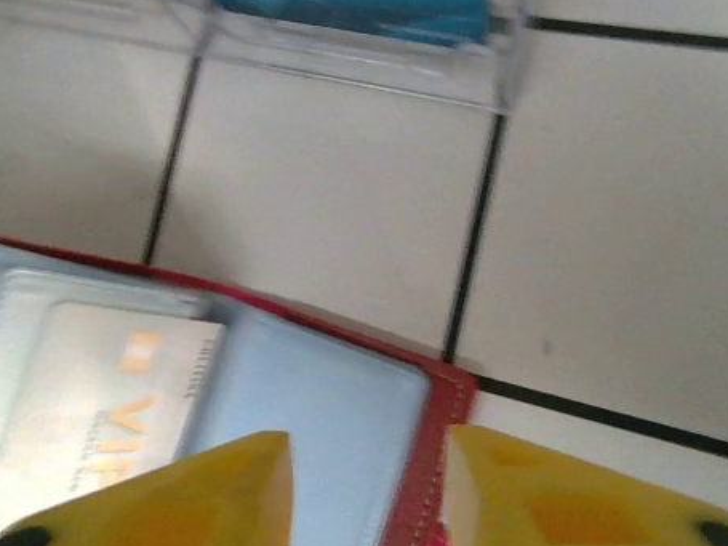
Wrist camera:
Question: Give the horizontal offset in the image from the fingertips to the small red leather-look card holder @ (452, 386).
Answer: 2.4 cm to the right

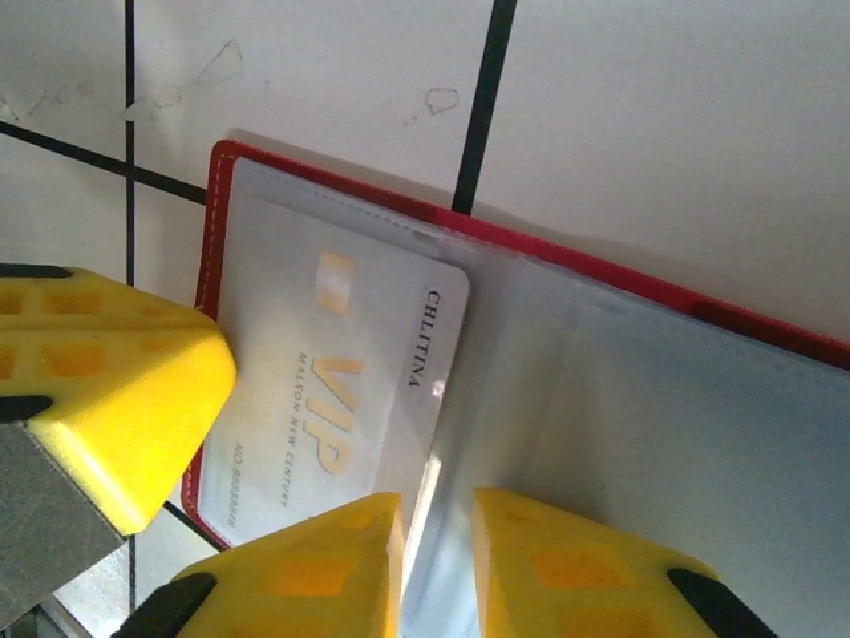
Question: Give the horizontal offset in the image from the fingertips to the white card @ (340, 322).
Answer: 1.9 cm to the left

